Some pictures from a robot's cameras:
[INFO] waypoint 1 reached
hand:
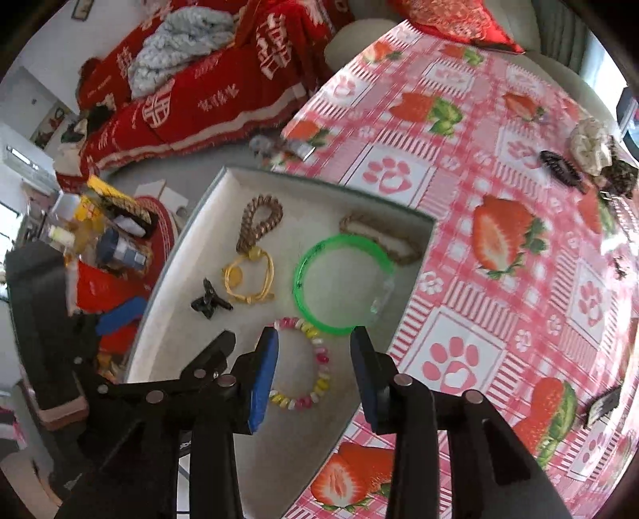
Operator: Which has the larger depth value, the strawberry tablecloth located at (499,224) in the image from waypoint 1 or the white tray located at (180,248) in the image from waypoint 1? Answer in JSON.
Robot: {"result": "white tray"}
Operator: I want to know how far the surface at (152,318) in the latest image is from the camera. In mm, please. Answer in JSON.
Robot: {"result_mm": 212}
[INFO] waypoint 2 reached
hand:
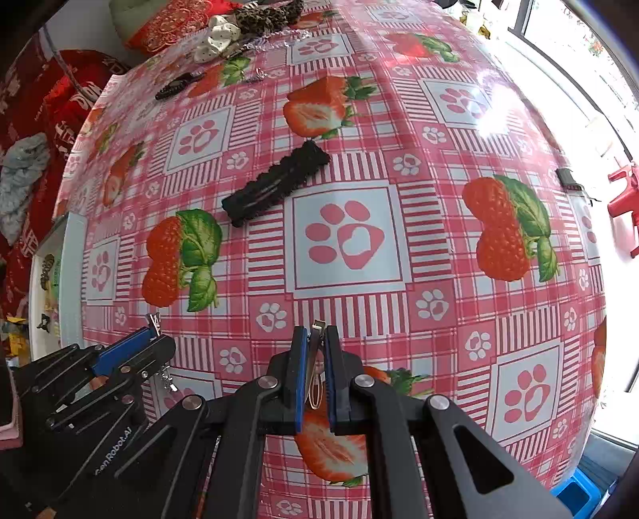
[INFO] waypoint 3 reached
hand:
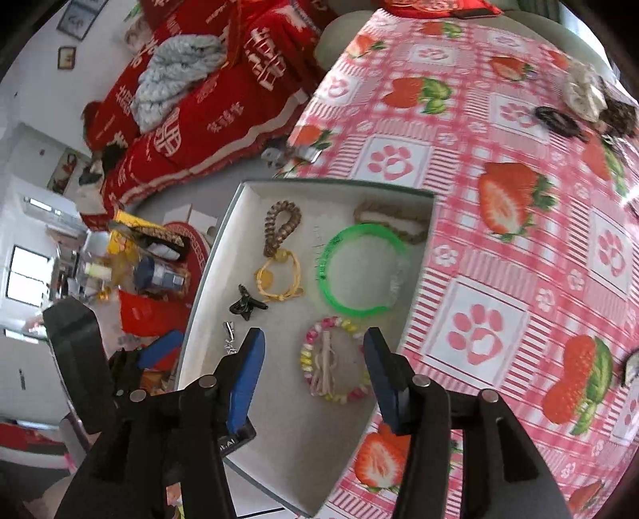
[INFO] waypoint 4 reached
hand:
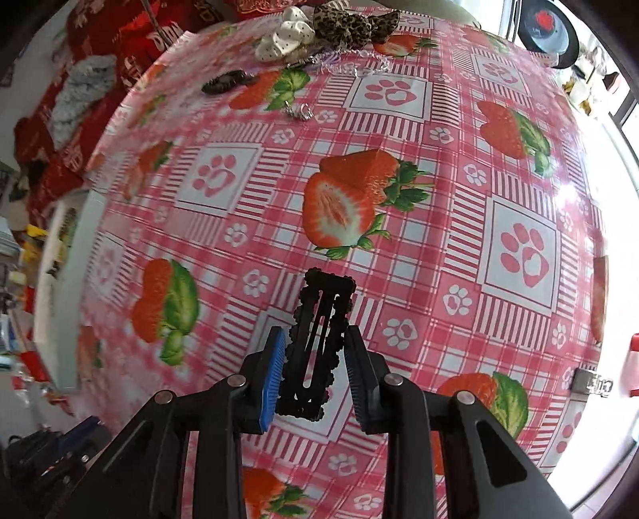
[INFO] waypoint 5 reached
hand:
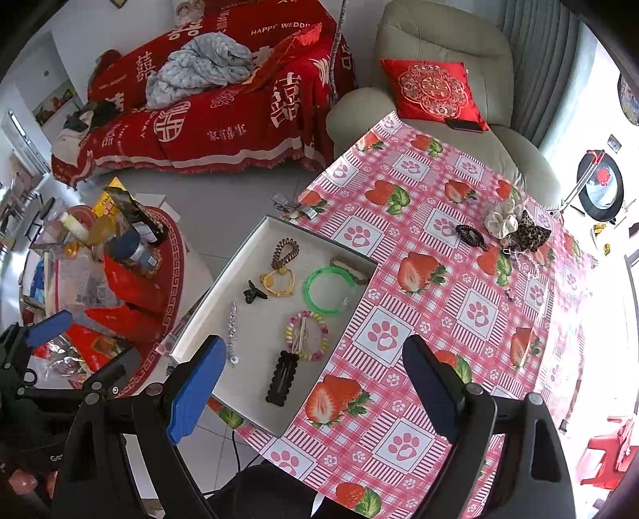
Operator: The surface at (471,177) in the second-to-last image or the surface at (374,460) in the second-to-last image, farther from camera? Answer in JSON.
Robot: {"result": "surface at (471,177) in the second-to-last image"}
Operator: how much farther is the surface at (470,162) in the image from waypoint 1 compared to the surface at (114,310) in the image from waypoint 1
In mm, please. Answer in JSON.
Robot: {"result_mm": 37}
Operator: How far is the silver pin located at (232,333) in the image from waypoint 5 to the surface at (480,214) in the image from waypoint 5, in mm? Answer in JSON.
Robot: {"result_mm": 541}
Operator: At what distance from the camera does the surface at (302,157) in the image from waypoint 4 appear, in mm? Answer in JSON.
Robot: {"result_mm": 175}
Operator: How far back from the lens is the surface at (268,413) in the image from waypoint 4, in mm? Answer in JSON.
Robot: {"result_mm": 69}
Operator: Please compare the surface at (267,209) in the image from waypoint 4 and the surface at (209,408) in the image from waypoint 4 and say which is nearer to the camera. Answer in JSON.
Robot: {"result": "surface at (209,408) in the image from waypoint 4"}
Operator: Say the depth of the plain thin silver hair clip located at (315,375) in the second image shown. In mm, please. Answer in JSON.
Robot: {"result_mm": 127}
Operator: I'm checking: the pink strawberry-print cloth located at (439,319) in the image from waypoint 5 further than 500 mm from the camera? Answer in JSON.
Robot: {"result": false}
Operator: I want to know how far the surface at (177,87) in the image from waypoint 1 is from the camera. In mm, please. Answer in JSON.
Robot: {"result_mm": 759}
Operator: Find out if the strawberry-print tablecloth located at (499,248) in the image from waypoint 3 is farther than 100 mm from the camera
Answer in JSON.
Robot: {"result": true}
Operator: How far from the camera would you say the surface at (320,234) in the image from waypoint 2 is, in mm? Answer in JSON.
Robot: {"result_mm": 152}
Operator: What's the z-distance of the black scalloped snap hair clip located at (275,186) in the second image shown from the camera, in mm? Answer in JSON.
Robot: {"result_mm": 160}
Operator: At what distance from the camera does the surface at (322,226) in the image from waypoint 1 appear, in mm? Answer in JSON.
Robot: {"result_mm": 210}
